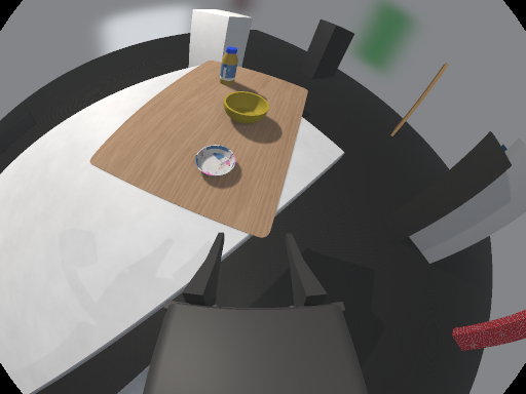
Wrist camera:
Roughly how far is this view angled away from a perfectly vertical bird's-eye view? 33°.
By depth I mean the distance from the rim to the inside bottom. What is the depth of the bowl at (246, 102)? 3.5 centimeters.
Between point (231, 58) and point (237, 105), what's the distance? 15.1 centimeters.
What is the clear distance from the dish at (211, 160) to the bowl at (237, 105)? 7.8 centimeters.
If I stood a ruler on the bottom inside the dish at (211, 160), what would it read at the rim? 1.3 centimeters.
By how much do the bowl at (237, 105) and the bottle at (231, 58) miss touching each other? 11.2 centimeters.
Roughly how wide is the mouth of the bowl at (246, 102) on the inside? 9.2 centimeters.
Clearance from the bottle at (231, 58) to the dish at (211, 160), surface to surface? 27.4 centimeters.
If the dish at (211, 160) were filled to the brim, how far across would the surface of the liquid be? 6.8 centimeters.
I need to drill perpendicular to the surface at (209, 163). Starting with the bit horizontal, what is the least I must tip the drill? 90°.
